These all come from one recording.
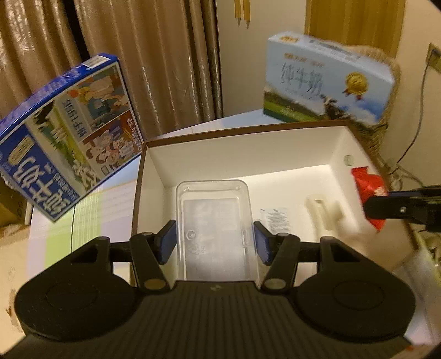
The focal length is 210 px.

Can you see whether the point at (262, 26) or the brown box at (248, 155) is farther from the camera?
the point at (262, 26)
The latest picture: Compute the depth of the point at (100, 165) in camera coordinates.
approximately 36.8cm
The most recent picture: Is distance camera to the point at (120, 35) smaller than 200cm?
yes
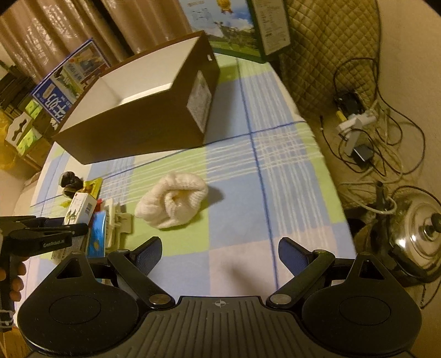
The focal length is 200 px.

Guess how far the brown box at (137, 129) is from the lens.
approximately 30.7cm
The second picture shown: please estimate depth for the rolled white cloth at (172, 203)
approximately 24.0cm
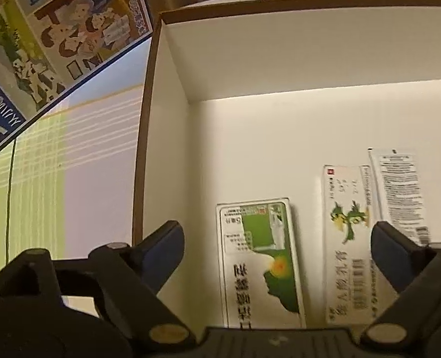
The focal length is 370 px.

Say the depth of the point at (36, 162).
approximately 36.3cm
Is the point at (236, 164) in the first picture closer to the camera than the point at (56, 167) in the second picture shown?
yes
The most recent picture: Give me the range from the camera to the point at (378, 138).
approximately 32.2cm
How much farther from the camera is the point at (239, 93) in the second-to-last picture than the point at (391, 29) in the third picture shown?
10.1cm
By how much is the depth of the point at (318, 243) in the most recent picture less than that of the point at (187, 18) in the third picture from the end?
59.9cm
